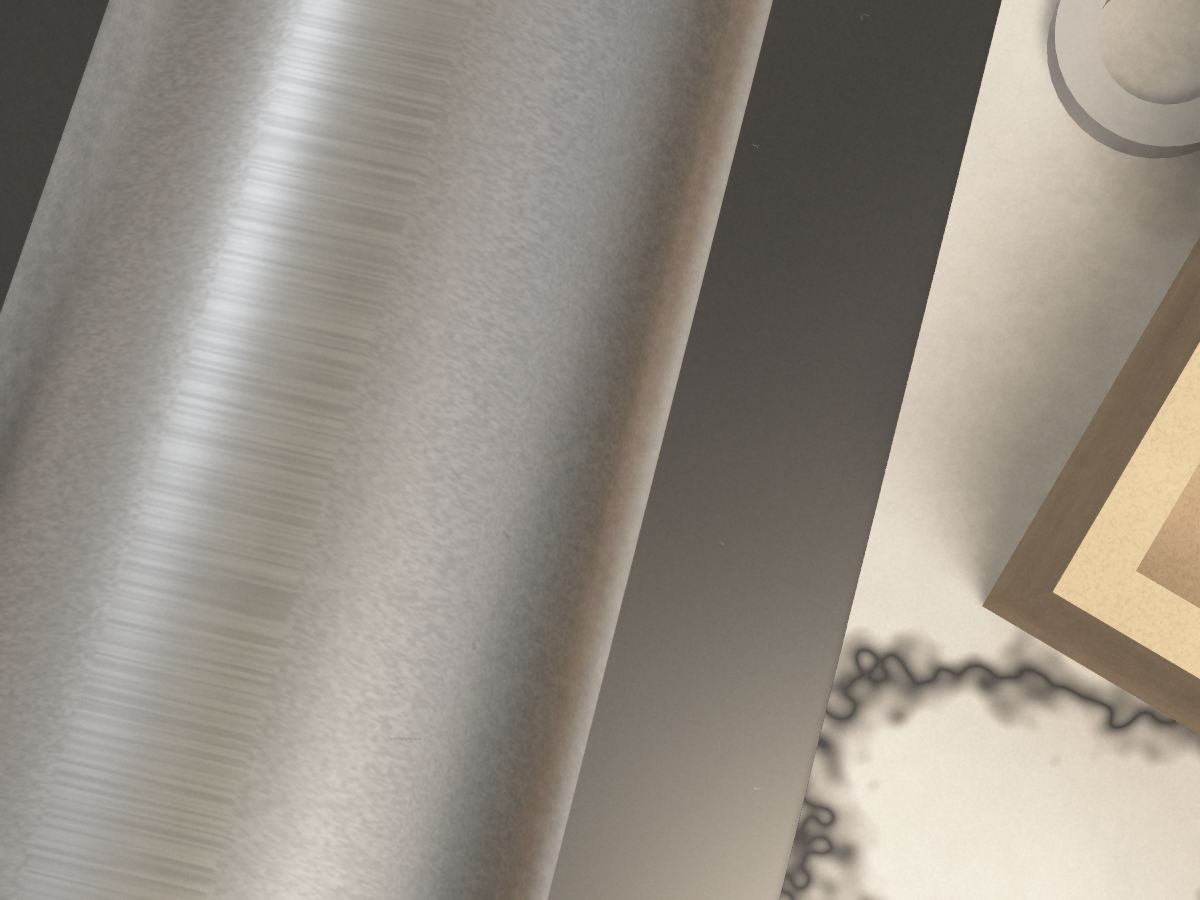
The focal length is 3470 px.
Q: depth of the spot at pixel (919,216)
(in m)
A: 0.814 meters
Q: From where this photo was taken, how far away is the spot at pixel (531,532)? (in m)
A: 0.364 meters
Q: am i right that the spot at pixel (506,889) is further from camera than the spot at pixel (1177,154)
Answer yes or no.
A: No
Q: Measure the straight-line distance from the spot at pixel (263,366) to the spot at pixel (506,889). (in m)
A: 0.059 meters
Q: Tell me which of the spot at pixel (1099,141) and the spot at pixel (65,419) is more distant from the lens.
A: The spot at pixel (1099,141)
